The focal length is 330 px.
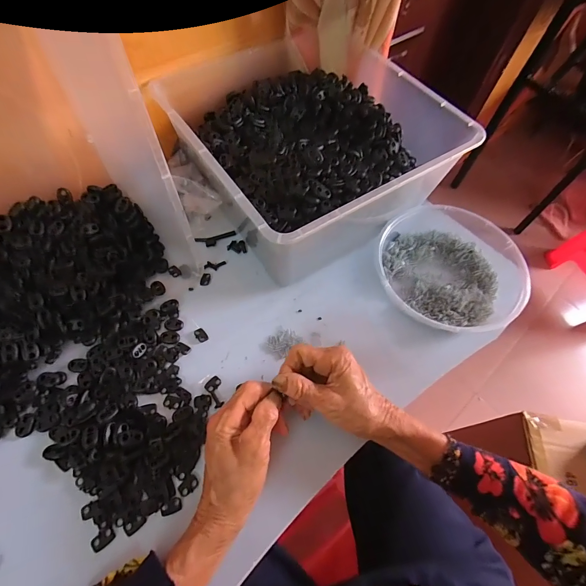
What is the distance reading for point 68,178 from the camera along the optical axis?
39.7cm

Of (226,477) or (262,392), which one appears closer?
(226,477)

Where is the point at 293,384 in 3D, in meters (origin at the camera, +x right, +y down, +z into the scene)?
(0.001, 0.086, 0.312)

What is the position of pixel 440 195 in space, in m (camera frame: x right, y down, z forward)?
(0.724, -0.477, 1.627)

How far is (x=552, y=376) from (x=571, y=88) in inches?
44.98

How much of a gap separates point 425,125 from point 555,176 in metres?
1.48

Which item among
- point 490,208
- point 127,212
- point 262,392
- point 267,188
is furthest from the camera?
point 490,208

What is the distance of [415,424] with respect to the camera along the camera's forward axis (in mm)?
310

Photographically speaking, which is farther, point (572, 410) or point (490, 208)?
point (490, 208)

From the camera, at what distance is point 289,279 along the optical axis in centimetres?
44.7

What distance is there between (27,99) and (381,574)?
26.29 inches

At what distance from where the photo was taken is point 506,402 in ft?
4.21

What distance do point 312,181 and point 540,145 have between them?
1639 millimetres

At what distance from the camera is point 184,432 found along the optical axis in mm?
337

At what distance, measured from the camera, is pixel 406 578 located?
388 mm

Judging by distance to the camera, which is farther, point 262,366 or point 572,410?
point 572,410

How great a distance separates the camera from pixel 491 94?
126.6 centimetres

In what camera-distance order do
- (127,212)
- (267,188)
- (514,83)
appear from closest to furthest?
1. (267,188)
2. (127,212)
3. (514,83)

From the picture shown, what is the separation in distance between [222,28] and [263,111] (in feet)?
0.35

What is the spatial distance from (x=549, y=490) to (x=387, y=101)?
48.7 centimetres

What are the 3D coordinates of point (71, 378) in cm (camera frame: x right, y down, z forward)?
(-24.0, 9.3, 36.0)

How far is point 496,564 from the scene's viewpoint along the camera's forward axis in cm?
43.1

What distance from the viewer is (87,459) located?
0.31m
